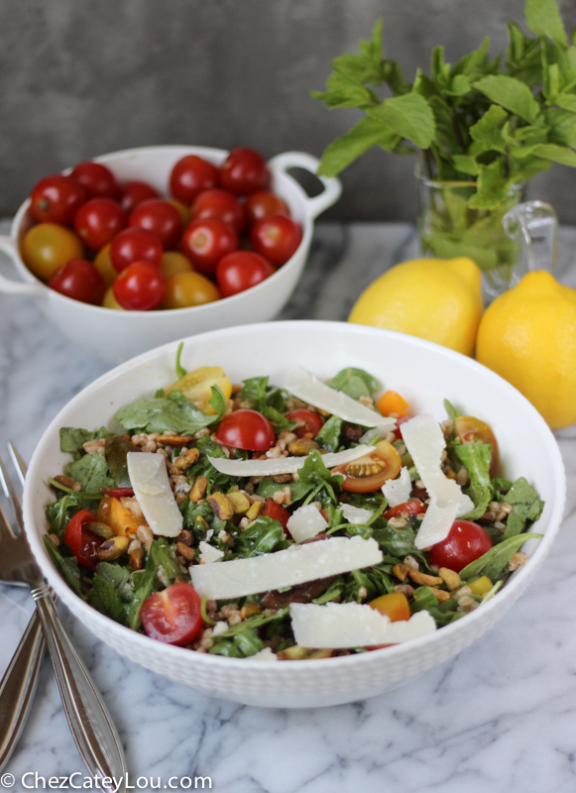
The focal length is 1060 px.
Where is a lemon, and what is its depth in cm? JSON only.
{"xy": [426, 301], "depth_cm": 61.5}
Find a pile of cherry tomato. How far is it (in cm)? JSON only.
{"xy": [160, 233], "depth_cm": 69.6}
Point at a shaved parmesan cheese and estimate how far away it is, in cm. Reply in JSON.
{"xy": [285, 568], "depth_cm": 48.5}
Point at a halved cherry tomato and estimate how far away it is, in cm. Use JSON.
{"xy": [172, 615], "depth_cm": 47.3}
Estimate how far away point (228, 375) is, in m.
0.615
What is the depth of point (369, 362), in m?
0.607
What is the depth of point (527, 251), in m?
0.649
